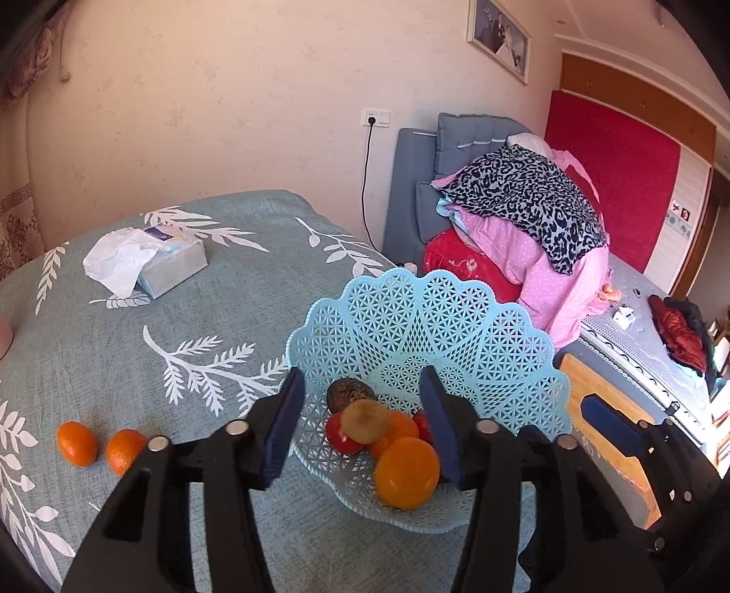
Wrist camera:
- Of point 311,133 and point 200,493, which one is farther from the camera?
a. point 200,493 b. point 311,133
- b
- Which of the two, point 283,517 or point 265,252, is further from the camera?
a. point 265,252 b. point 283,517
- a
- Point 567,132 and point 337,65: distance?
a. 310.9 cm b. 683.2 cm
- a
- Say the depth of point 551,180.
a. 108.3 cm b. 196.5 cm
- a
- Work out which of point 337,65 and point 567,132 is closer to the camera.
a. point 567,132 b. point 337,65
- b
